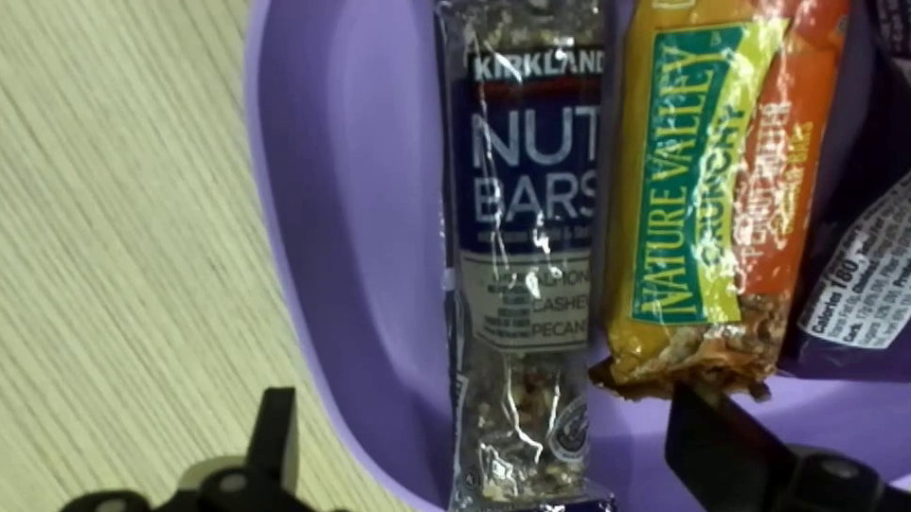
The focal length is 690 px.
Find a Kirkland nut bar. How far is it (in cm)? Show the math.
Location: (523, 219)
Endpoints: (443, 281), (593, 277)
Span in the image = sqrt((593 - 443)^2 + (281 - 277)^2) = 150 px
Physical span ≈ 3.7 cm
Distance = focal length * physical span / span in the image = 690 * 3.7 / 150 = 17.0 cm
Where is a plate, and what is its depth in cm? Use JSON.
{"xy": [366, 246], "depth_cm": 19.5}
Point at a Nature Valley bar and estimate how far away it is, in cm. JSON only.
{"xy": [699, 188], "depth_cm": 15.2}
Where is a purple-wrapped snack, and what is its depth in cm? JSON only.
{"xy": [878, 283], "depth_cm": 15.6}
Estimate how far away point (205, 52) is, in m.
0.18
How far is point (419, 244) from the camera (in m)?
0.19
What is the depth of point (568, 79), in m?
0.15
